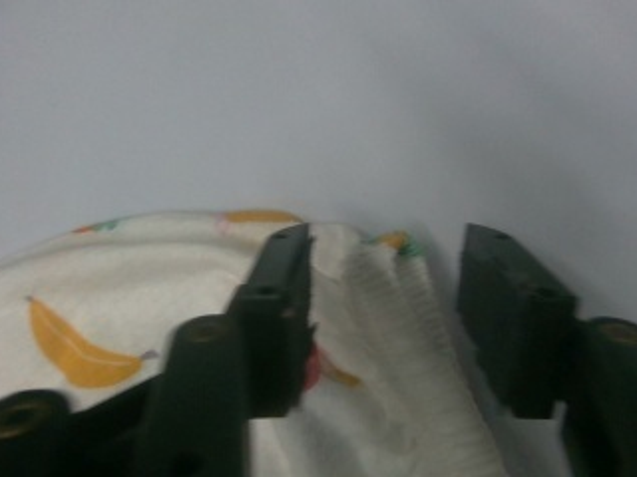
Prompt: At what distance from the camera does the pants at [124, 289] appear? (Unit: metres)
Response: The pants at [124, 289] is at a depth of 0.131 m.

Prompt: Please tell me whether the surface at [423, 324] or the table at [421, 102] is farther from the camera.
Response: Out of the surface at [423, 324] and the table at [421, 102], the one further from the camera is the table at [421, 102].

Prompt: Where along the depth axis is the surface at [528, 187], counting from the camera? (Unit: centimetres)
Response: From where the picture was taken, the surface at [528, 187] is about 12.2 cm away.

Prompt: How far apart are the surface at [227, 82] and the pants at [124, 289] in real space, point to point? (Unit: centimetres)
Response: Taking depth into account, the surface at [227, 82] and the pants at [124, 289] are 7.7 cm apart.

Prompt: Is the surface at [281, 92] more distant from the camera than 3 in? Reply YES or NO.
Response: YES

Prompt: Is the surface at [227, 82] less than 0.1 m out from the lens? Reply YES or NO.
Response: NO

